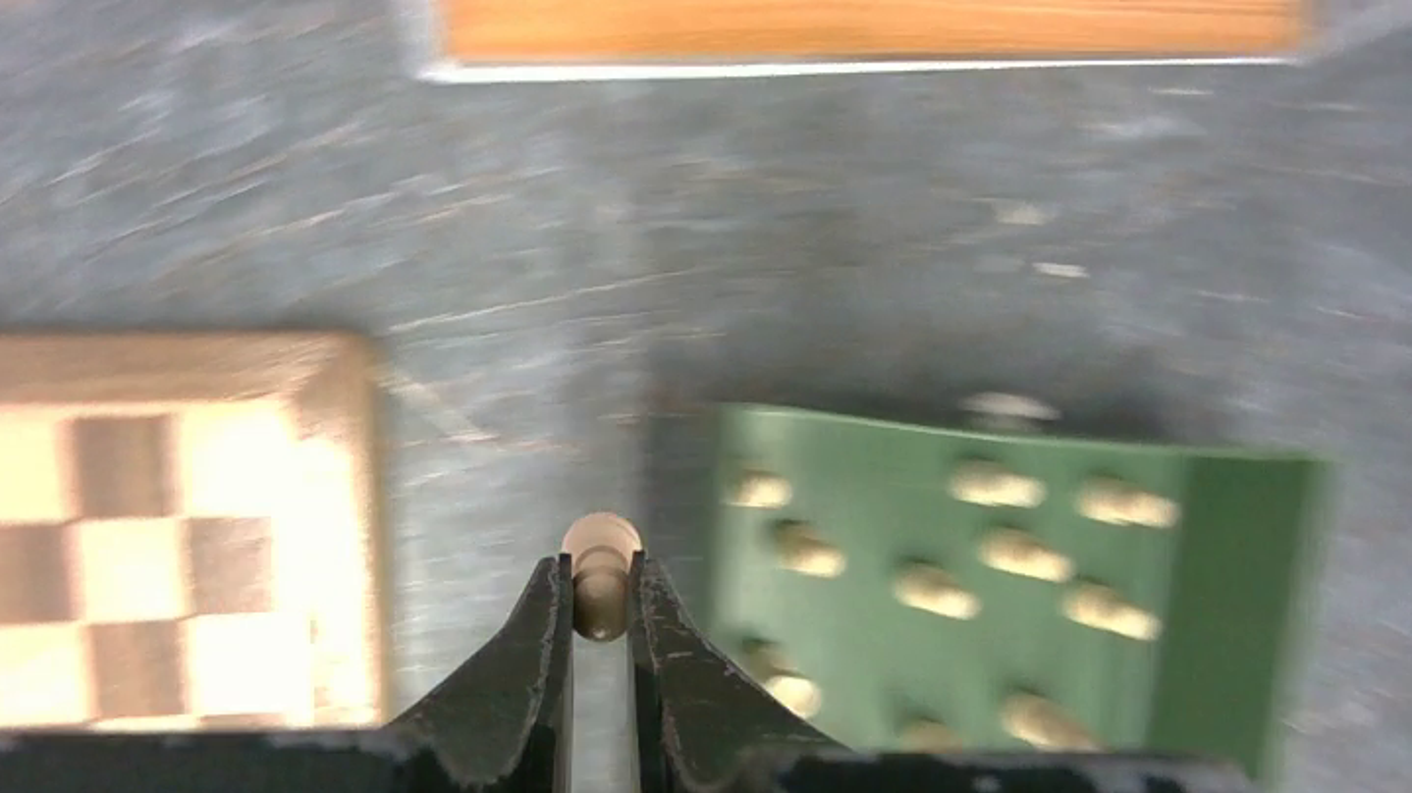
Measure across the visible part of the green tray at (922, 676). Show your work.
Actual size ≈ 18.5 cm
Edge pixels: (712, 568), (1305, 621)
Size in the image = √((1305 - 712)² + (621 - 568)²) = 595 px
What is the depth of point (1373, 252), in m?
0.313
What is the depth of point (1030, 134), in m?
0.294
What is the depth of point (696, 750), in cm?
6.9
